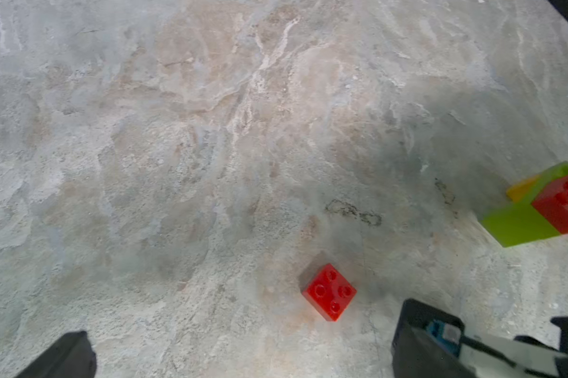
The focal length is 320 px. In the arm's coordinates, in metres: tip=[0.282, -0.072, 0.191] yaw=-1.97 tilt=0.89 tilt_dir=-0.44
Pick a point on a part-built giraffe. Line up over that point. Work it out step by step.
Part-built giraffe: pixel (541, 205)
Going straight down, the gripper lands at: (230, 326)
Offset right in the picture ≈ 0.254 m
Offset up in the picture ≈ 0.085 m
Picture right, in the arm's axes = (cos(yaw), sin(yaw)) = (cos(-1.97), sin(-1.97)) = (-0.389, -0.921)
Picture up, in the arm's axes = (-sin(yaw), cos(yaw)) = (0.921, -0.389)
Move = offset right * picture right + offset up * picture up = 0.254 * (-0.389, -0.921) + 0.085 * (0.921, -0.389) = (-0.021, -0.267) m
New position = tip + move = (0.282, -0.072) + (-0.021, -0.267) = (0.261, -0.339) m
Length of the move = sqrt((-0.021)^2 + (-0.267)^2) = 0.268 m
Lined up to begin with (within 0.02 m)? 0.268 >= 0.02, so no
